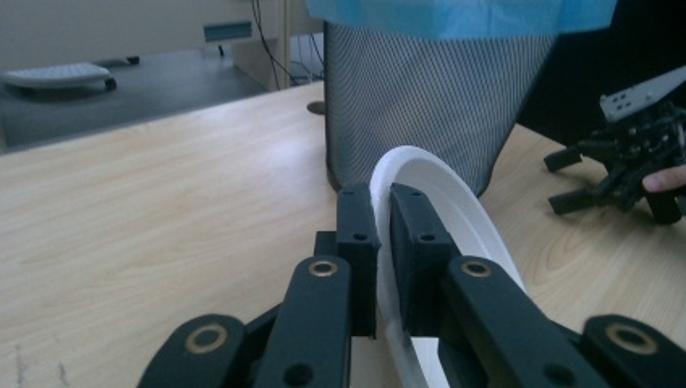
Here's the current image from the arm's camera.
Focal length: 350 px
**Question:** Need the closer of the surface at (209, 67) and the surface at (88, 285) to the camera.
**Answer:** Between the surface at (209, 67) and the surface at (88, 285), the one that comes first in depth is the surface at (88, 285).

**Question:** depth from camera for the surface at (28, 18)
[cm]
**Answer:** The depth of the surface at (28, 18) is 109.1 cm.

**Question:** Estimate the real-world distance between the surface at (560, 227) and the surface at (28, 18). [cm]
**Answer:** The 3D distance between the surface at (560, 227) and the surface at (28, 18) comes to 152.9 cm.

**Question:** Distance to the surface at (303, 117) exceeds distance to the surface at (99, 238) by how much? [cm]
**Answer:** Behind the surface at (99, 238), at a greater camera distance, sits the surface at (303, 117), by 21.2 cm.

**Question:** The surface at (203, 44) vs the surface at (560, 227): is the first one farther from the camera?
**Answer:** yes

